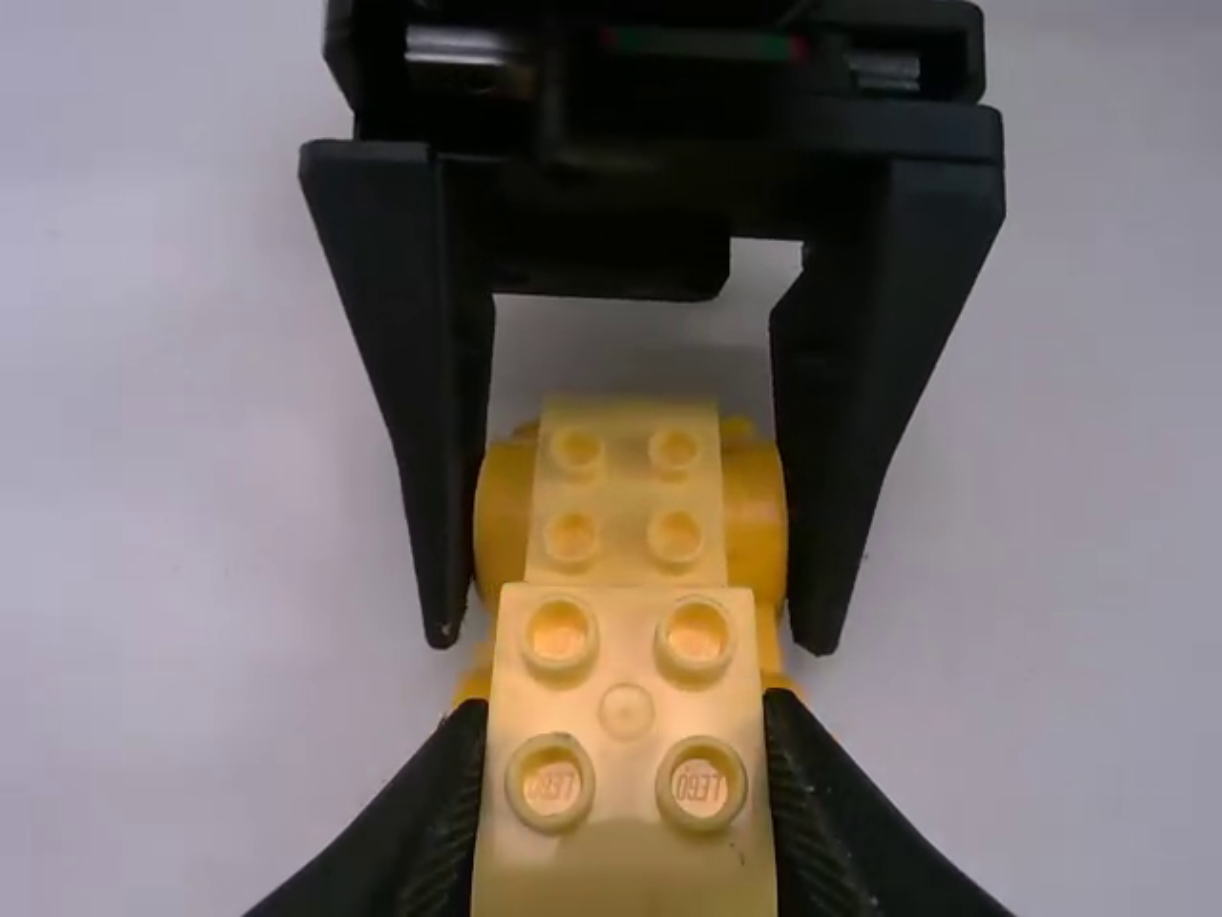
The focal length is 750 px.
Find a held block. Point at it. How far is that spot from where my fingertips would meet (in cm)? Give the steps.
Where the fingertips would meet: pixel (631, 736), depth ≈ 9.5 cm
Held block: pixel (629, 858), depth ≈ 7.7 cm
Forward = object depth − fingertip depth = 7.7 − 9.5 = -1.8 cm
Right of the fingertips ≈ 0.0 cm
Down from the fingertips ≈ 0.6 cm
Distance = √(forward² + right² + down²) = √((-1.8)² + 0.0² + 0.6²) = 1.9 cm
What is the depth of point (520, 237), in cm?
14.1
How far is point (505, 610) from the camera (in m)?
0.093
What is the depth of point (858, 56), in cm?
11.0
